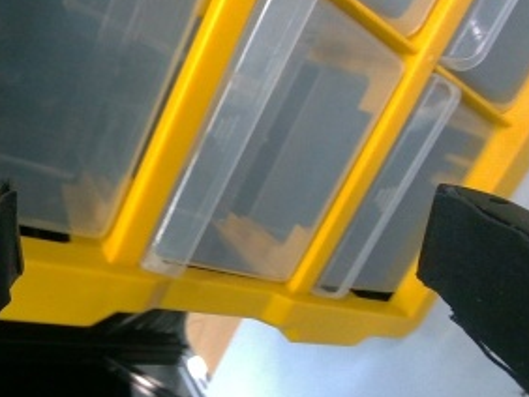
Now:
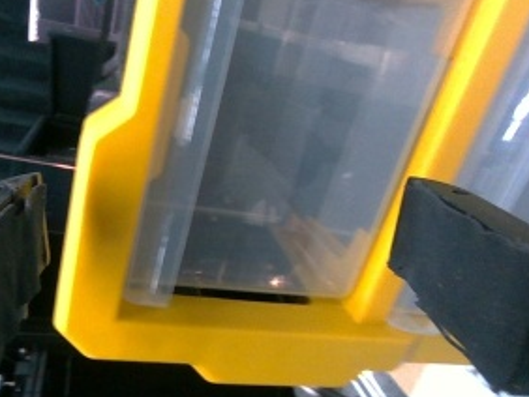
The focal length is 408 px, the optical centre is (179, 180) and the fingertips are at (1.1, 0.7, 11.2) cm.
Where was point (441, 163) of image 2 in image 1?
[182, 119]
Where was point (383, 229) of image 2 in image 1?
[137, 178]
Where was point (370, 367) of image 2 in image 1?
[118, 307]
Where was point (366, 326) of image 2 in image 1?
[117, 267]
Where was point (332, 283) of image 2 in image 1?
[94, 224]
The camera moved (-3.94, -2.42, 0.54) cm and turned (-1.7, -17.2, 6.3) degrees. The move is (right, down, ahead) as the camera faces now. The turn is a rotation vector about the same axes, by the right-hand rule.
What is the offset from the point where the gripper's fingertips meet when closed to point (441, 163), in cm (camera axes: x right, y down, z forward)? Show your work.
Same point in image 1: (182, 119)
Lens distortion: small
With the camera's turn undone = (182, 119) rotated by (1.7, 17.2, -6.3) degrees = (301, 96)
Disparity in x = 301 - 441 = -140 px
Pixels from centre = 301 - 179 = 122 px
Depth = (focal length × move right - pixels from centre × move ahead) / disparity = (408 × (-3.94) - 122 × 0.54) / (-140) = (-1607.52 - 65.88) / (-140) = -1673.4 / (-140) = 12.0 cm
Right of the camera = (x - centre x) × depth / focal length = (441 - 179) × 12.0 / 408 = 7.7 cm
Down from the camera = (y - centre y) × depth / focal length = (163 - 180) × 12.0 / 408 = -0.5 cm
From the fingertips = (right, down, depth) - fingertips = (7.7, -0.5, 12.0) - (1.1, 0.7, 11.2) = (6.6, -1.2, 0.8) cm
Between the fingers? no
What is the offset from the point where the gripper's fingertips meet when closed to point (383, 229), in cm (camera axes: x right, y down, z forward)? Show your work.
Same point in image 1: (137, 178)
Lens distortion: small
With the camera's turn undone = (137, 178) rotated by (1.7, 17.2, -6.3) degrees = (260, 164)
Disparity in x = 260 - 383 = -123 px
Pixels from centre = 260 - 179 = 81 px
Depth = (focal length × move right - pixels from centre × move ahead) / disparity = (408 × (-3.94) - 81 × 0.54) / (-123) = (-1607.52 - 43.74) / (-123) = -1651.26 / (-123) = 13.4 cm
Right of the camera = (x - centre x) × depth / focal length = (383 - 179) × 13.4 / 408 = 6.7 cm
Down from the camera = (y - centre y) × depth / focal length = (229 - 180) × 13.4 / 408 = 1.6 cm
From the fingertips = (right, down, depth) - fingertips = (6.7, 1.6, 13.4) - (1.1, 0.7, 11.2) = (5.6, 0.9, 2.2) cm
Between the fingers? no
